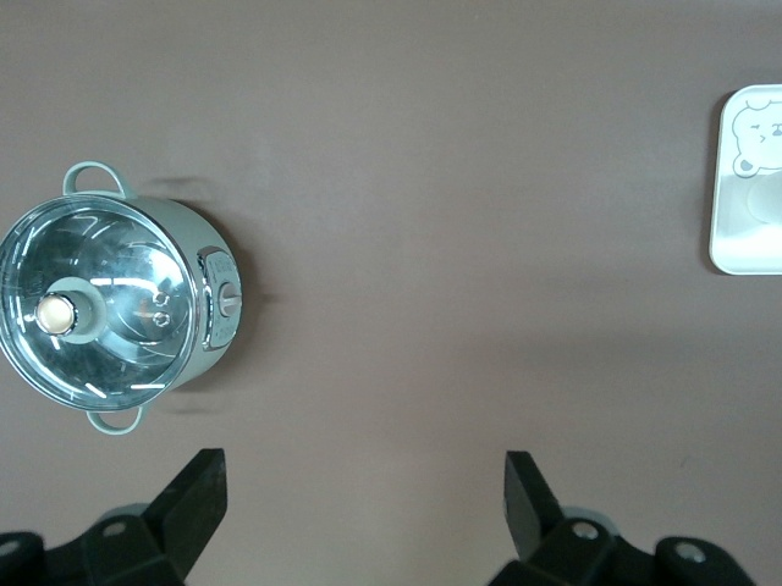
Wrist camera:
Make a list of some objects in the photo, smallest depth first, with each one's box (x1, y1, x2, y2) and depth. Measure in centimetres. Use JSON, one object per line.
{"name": "white electric cooking pot", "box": [0, 161, 242, 435], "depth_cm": 56.7}
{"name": "white plastic tray", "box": [710, 85, 782, 275], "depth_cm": 57.1}

